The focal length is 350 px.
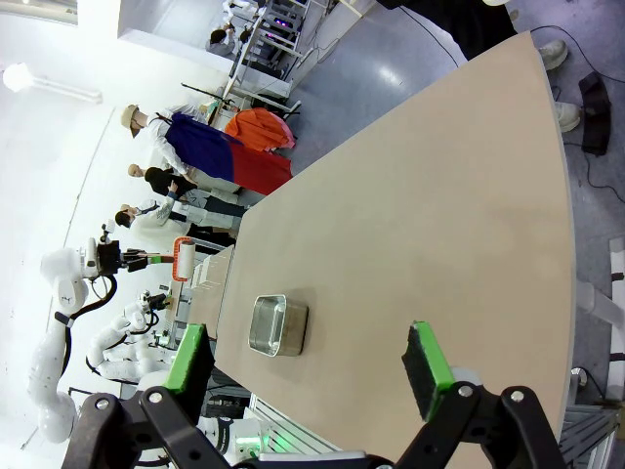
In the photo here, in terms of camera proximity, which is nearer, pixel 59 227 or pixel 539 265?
pixel 539 265

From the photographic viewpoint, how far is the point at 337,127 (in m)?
2.842

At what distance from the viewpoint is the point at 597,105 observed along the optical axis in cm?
93.6

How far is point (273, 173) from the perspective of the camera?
8.637 feet

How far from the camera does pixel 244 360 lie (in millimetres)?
938

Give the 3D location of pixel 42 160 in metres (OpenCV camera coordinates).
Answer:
(-3.548, -1.051, 3.558)

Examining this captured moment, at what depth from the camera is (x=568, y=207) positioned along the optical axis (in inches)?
11.45

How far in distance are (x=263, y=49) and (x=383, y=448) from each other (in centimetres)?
474.3

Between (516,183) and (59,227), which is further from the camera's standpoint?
(59,227)

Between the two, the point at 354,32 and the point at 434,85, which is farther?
the point at 354,32

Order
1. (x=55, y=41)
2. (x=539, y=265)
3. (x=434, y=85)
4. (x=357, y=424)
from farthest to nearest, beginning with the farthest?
(x=55, y=41), (x=434, y=85), (x=357, y=424), (x=539, y=265)

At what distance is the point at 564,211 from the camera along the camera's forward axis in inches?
11.57

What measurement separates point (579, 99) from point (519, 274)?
48.29 inches

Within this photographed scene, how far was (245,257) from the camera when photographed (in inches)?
46.72

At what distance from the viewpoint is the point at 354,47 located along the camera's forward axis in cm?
304.2

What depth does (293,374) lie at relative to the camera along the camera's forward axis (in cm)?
68.2

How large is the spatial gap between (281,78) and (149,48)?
5.840 ft

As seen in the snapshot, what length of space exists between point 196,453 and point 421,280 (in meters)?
0.420

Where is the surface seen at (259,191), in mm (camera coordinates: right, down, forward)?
(-421, -377, 2671)

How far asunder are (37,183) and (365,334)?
4790 millimetres

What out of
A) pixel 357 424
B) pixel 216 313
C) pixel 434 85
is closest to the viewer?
pixel 357 424

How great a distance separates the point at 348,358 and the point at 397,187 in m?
0.286

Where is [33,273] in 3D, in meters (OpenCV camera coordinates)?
(-3.494, 0.397, 3.403)
